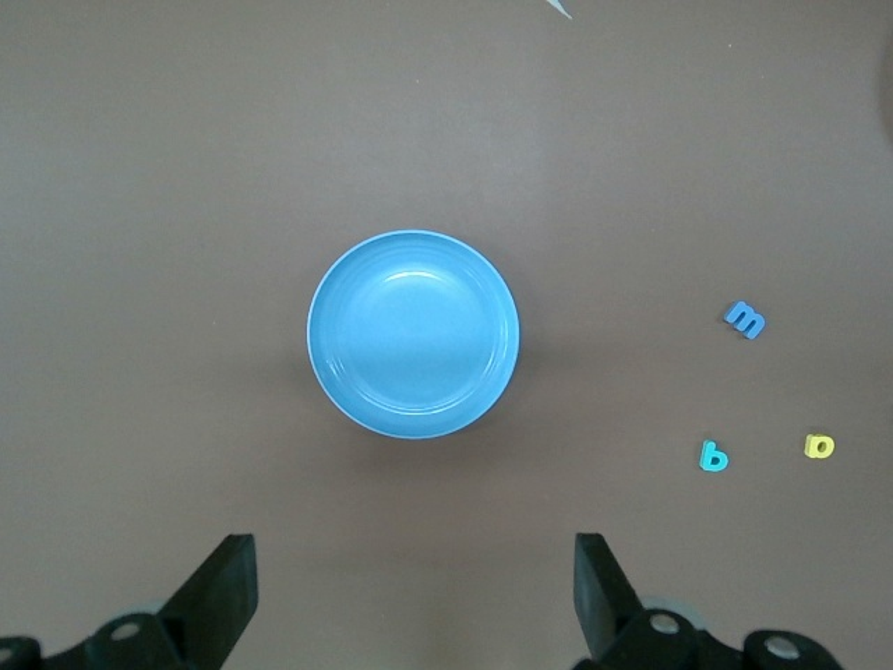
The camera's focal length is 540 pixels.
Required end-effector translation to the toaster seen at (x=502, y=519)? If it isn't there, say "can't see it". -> can't see it
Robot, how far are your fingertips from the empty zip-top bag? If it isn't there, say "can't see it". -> can't see it
